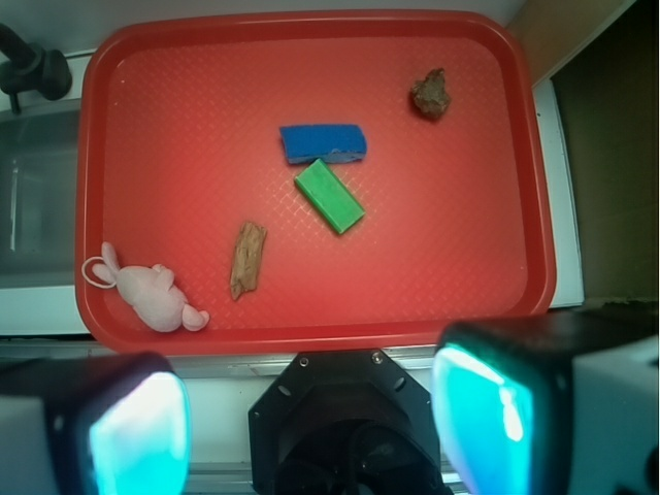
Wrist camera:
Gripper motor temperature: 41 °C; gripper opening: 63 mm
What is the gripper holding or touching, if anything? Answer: The gripper isn't holding or touching anything.
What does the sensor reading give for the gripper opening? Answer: The gripper opening is 63 mm.
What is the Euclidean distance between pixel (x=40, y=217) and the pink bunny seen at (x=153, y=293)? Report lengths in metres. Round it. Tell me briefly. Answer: Estimated: 0.15 metres.
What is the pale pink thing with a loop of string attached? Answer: A small plush toy
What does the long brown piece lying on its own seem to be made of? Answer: Wood or bark
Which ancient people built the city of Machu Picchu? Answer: The Inca
